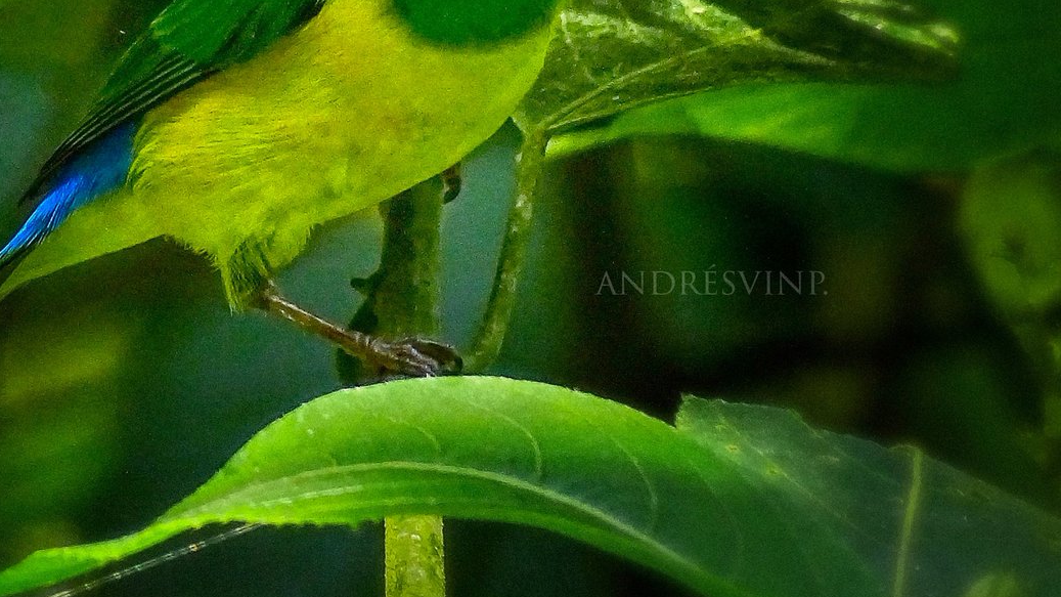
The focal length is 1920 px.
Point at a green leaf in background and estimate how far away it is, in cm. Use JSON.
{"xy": [728, 39], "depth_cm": 25.0}
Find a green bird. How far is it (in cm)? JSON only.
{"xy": [324, 46], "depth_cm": 24.2}
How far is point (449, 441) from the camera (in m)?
0.209
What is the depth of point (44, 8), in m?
0.254
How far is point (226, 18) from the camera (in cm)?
24.7
